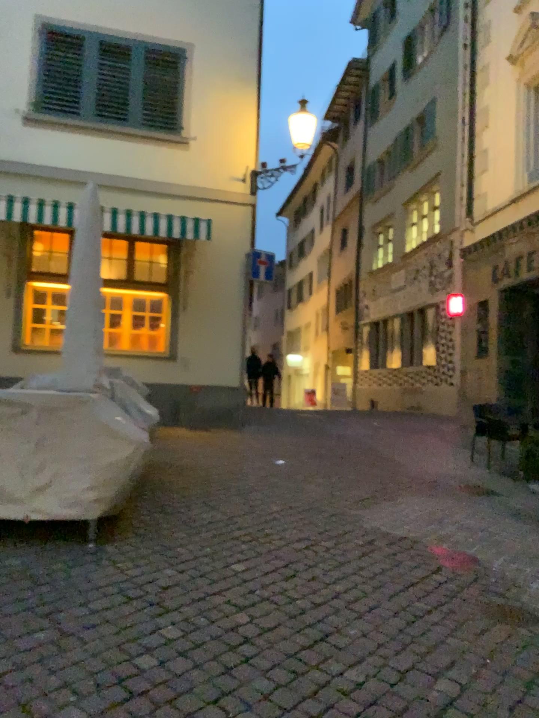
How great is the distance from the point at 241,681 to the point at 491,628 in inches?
56.3

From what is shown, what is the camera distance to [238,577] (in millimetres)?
3455

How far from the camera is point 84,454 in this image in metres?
3.83

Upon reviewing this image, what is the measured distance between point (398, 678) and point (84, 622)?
143cm

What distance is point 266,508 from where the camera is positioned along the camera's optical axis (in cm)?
498

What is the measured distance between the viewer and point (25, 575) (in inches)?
128

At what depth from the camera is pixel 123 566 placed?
3.49 meters

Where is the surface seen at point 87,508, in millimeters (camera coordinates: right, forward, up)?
(-1142, 3795, -987)

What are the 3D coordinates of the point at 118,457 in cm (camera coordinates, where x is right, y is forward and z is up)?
(-96, 386, -68)

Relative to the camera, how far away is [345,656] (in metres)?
2.69

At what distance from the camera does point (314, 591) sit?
11.0ft

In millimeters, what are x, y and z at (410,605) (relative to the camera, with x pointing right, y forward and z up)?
(770, 3279, -1387)

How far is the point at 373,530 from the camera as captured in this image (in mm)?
4609

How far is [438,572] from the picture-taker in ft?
12.6
